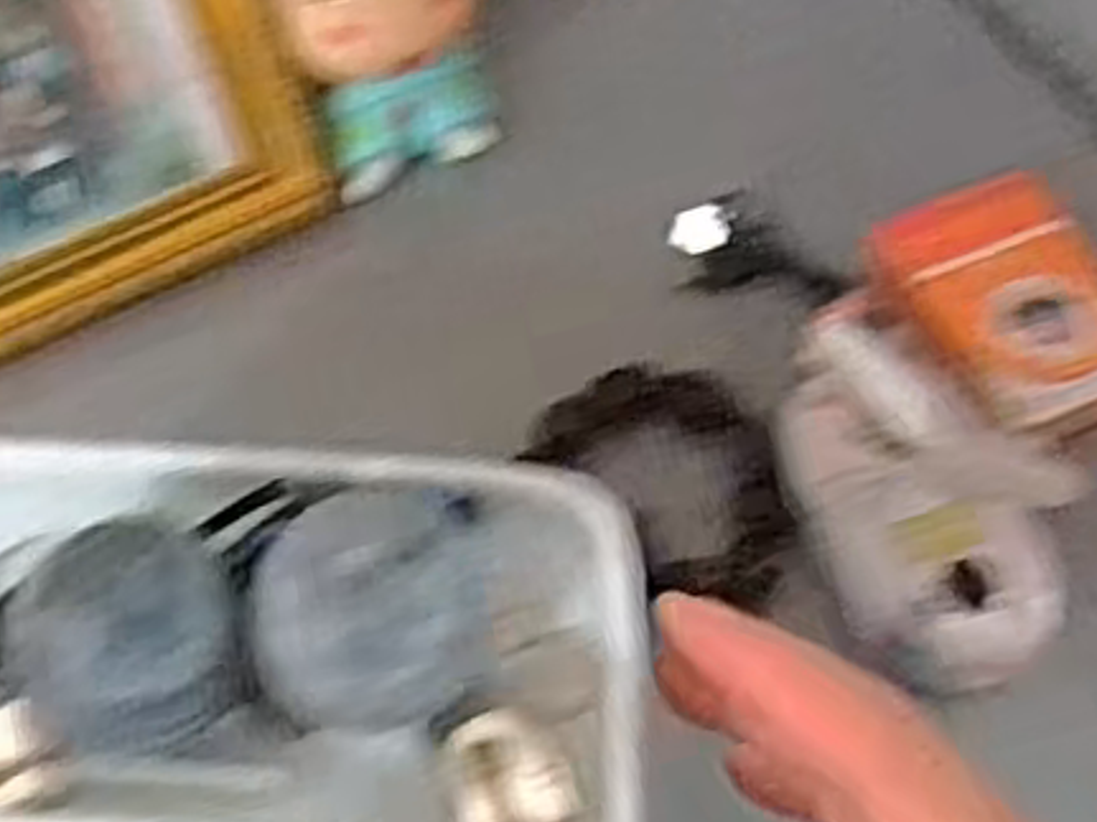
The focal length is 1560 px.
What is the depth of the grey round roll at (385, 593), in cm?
33.5
